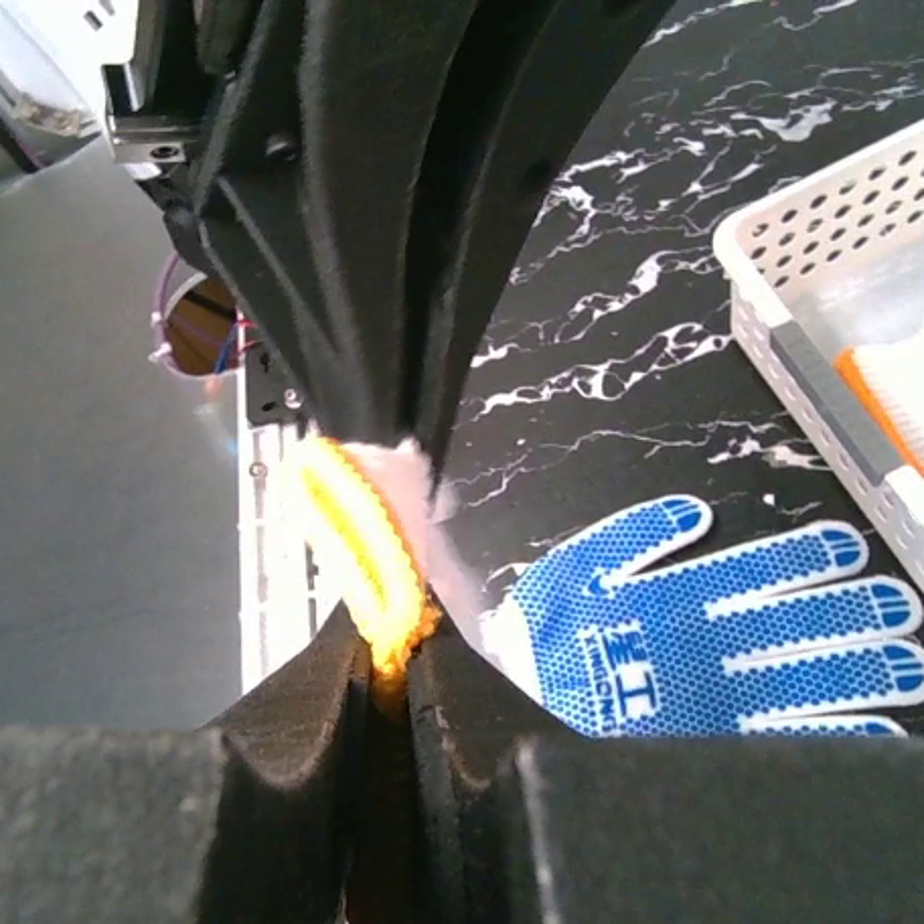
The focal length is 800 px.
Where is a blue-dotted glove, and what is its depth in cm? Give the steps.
Pixel: (740, 639)
Edge pixels: (491, 616), (920, 616)
Span in the image = 920 - 491 = 429 px
Real span ≈ 19.3 cm
Distance = focal length × real span / span in the image = 800 × 19.3 / 429 = 36.0 cm
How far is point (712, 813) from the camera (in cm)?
3.1
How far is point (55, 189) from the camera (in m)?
0.689
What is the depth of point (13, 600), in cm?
51.2
